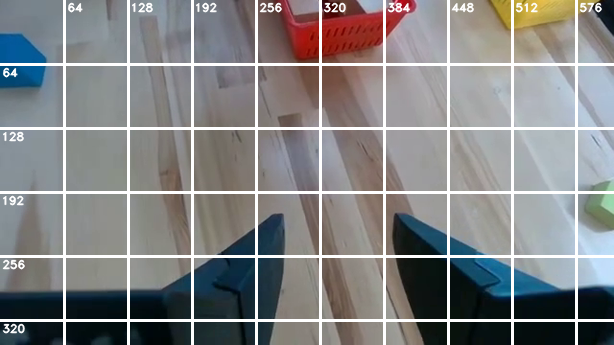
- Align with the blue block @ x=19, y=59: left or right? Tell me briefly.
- Easy: left.
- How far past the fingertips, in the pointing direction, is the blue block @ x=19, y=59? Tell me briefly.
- 16.3 centimeters along the approach axis.
